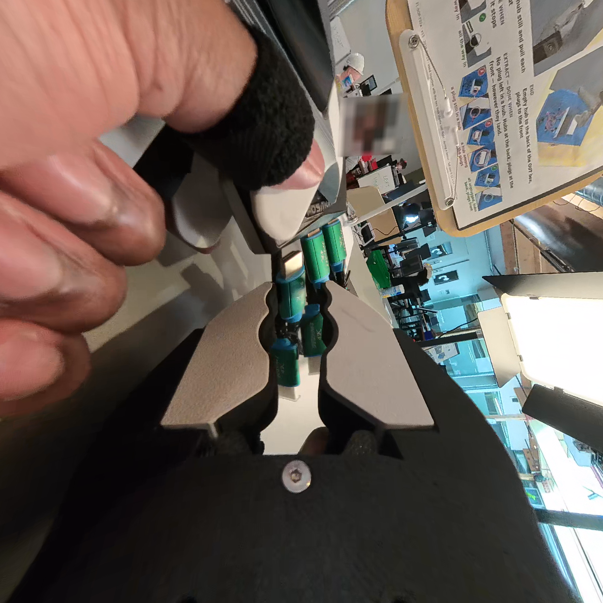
The white tabletop at (287, 424): less than 35 centimetres from camera? Yes.
Which lies at the greater depth: the grey hub at (321, 209) or the black fabric sleeve at (277, 137)? The grey hub.
If I'm looking through this camera, how far away is the surface at (146, 420)? Round it. Say it as you would aloud. Six centimetres.
Of the surface at (601, 249) and the surface at (550, 12), which is a longer way from the camera? The surface at (601, 249).
Estimate depth: the printed instruction sheet at (489, 98). Round it. Say it as you would aloud. Thirty-one centimetres.
Less than 1000 centimetres from the camera: is that where the surface at (381, 19) is? Yes.
Is the surface at (577, 586) farther from the camera than the surface at (0, 103), or is it the other way around? The surface at (577, 586).
